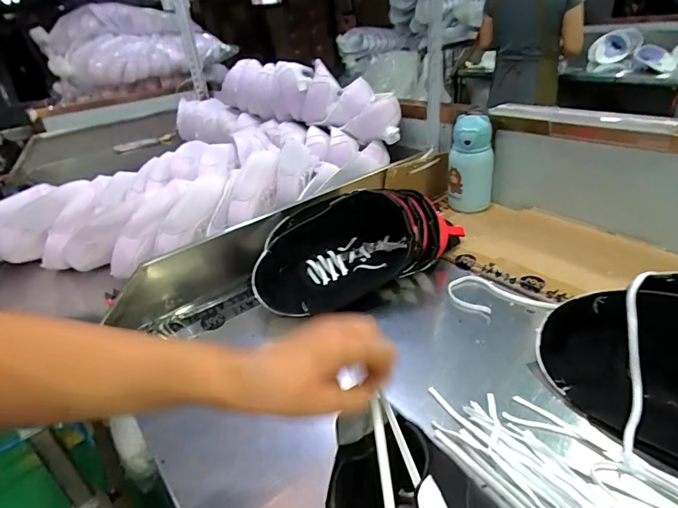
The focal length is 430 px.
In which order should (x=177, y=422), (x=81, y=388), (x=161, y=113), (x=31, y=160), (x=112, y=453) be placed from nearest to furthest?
(x=81, y=388), (x=177, y=422), (x=112, y=453), (x=31, y=160), (x=161, y=113)

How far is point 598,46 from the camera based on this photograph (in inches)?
88.84

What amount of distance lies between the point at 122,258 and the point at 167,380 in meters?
0.467

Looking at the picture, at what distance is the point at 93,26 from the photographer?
69.57 inches

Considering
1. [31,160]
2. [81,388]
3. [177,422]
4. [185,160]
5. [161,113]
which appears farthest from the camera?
[161,113]

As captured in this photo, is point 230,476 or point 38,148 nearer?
point 230,476

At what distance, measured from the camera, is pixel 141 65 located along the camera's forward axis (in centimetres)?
167.9

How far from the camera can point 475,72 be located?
256.6 centimetres

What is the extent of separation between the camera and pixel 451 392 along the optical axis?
18.80 inches

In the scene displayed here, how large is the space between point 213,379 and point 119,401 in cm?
6.7

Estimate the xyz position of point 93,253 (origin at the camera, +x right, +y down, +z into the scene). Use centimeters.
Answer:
(-41.9, -0.1, 76.1)

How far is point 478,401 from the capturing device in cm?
46.2

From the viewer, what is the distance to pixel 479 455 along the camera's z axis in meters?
0.400

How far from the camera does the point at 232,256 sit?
2.341 feet

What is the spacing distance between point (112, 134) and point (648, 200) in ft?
5.629

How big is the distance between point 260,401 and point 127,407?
0.095 meters

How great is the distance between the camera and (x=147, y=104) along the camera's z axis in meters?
1.734

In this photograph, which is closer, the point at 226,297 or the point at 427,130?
the point at 226,297

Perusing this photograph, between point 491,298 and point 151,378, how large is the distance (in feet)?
1.537

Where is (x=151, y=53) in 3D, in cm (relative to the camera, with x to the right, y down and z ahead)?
(-71.5, -77.1, 168.4)

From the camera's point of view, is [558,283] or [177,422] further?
[558,283]

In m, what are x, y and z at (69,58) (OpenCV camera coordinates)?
(-1.032, -0.752, 1.701)

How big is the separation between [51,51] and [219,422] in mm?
1835
